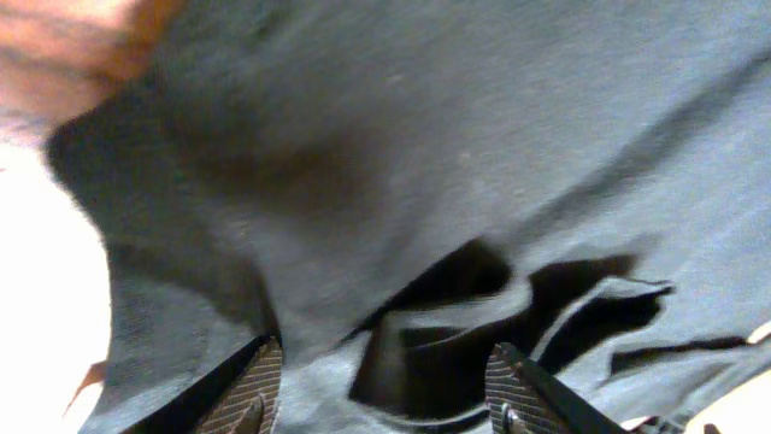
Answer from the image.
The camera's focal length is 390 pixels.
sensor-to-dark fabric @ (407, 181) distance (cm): 8.2
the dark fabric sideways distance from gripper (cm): right: 0.5
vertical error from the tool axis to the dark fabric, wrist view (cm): up: 4.3
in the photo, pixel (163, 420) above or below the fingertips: below
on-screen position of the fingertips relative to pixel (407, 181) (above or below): below
